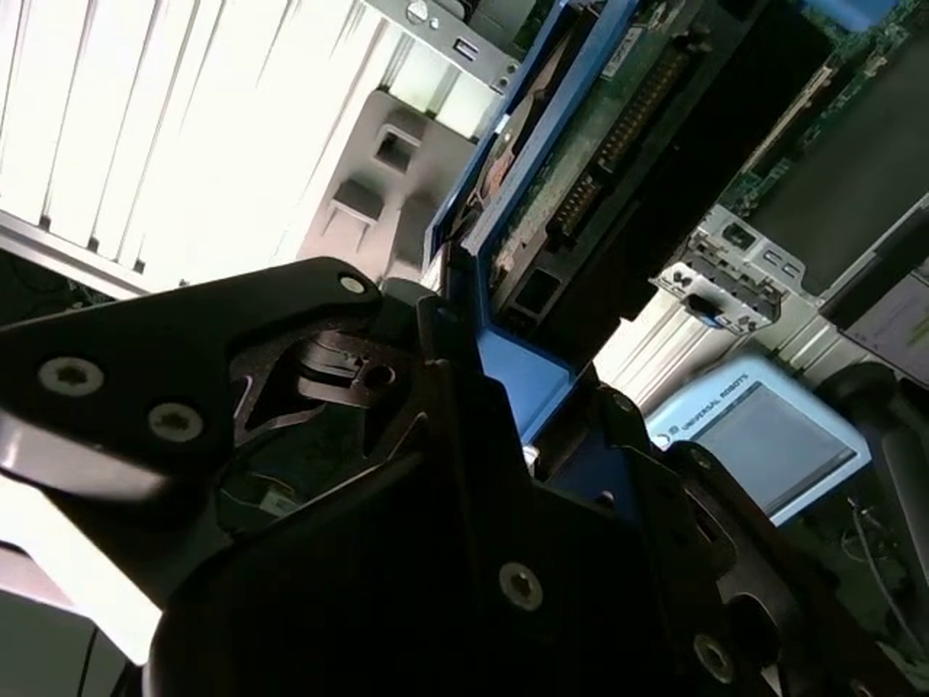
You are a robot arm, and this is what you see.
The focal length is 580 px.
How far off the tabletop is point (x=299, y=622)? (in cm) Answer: approx. 43.3 centimetres
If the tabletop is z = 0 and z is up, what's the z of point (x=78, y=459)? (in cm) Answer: approx. 42.1 centimetres
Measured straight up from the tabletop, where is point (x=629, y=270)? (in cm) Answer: approx. 35.2 centimetres
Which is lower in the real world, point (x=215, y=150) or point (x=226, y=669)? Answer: point (x=215, y=150)
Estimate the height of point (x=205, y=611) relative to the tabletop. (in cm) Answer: approx. 43.4 centimetres
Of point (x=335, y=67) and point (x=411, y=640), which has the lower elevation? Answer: point (x=335, y=67)
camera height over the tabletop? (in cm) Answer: approx. 46.8 centimetres
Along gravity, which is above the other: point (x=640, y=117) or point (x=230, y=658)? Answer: point (x=230, y=658)
